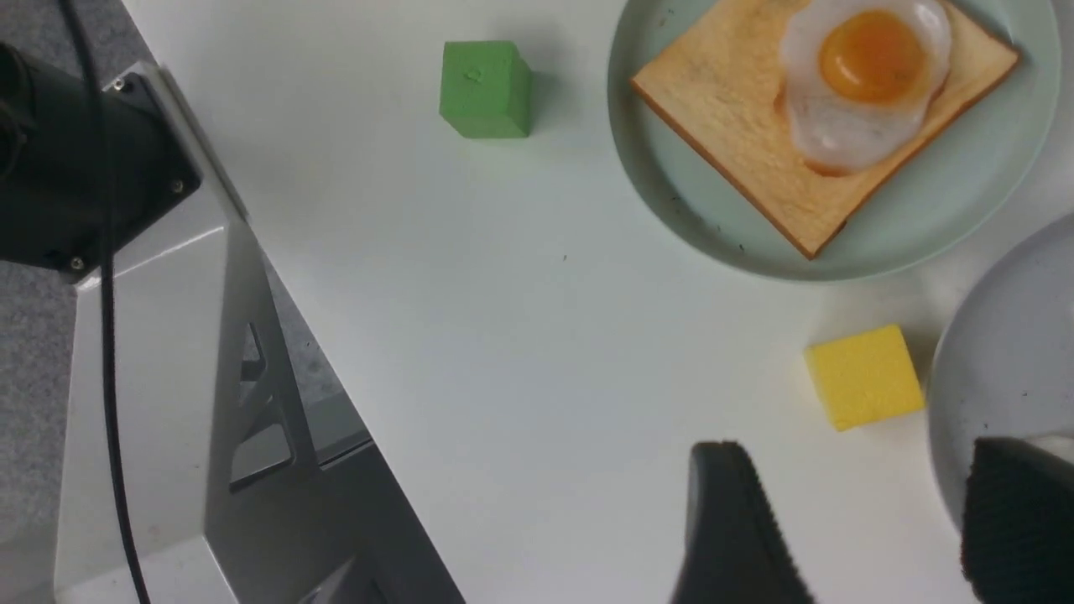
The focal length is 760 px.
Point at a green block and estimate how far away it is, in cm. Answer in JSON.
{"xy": [487, 78], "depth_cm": 35.4}
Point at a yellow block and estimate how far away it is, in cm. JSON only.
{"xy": [859, 366], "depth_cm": 30.3}
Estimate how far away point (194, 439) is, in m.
0.462
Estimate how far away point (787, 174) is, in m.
0.333
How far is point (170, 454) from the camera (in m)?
0.466
